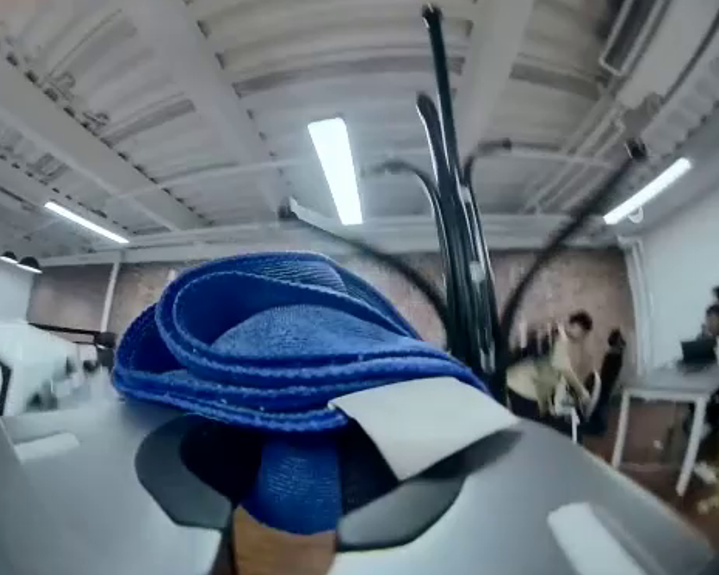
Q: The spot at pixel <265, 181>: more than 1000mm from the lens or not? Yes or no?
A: yes
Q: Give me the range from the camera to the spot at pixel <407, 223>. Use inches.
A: 88.7in
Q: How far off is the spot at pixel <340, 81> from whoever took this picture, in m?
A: 1.091m
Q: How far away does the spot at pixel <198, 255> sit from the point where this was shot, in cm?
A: 266.7cm
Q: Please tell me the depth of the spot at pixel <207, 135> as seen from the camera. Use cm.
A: 132.8cm
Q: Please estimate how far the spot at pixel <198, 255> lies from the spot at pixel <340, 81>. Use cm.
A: 275.7cm
